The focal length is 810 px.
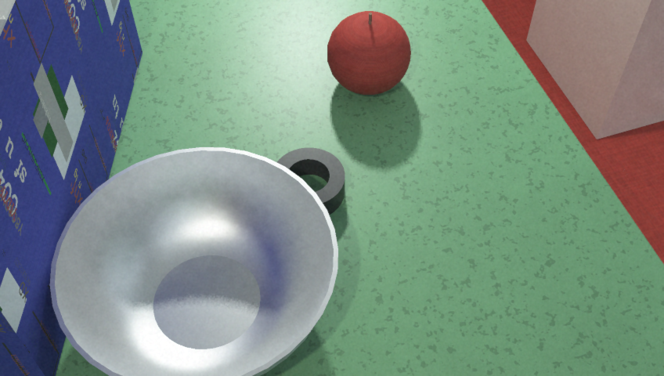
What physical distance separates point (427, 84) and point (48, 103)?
0.32 metres

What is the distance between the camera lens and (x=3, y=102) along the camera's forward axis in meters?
0.44

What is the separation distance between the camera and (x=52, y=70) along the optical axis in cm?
50.6

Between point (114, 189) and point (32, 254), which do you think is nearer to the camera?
point (32, 254)

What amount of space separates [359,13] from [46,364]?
1.160 feet

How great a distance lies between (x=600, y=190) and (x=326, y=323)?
0.780 ft

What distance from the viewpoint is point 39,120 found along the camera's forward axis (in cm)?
48.9

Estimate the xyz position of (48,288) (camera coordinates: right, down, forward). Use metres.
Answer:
(-0.179, 0.064, 0.512)

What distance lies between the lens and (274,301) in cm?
55.6

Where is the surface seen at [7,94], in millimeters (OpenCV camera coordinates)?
(-178, -51, 443)

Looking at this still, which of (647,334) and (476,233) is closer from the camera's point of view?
(647,334)

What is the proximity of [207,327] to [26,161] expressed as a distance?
0.16 metres

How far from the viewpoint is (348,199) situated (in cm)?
61.6

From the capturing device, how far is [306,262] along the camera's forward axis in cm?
55.3

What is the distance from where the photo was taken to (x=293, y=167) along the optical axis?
0.61 m

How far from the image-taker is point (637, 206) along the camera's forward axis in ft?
5.72

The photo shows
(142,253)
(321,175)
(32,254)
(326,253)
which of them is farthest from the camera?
(321,175)
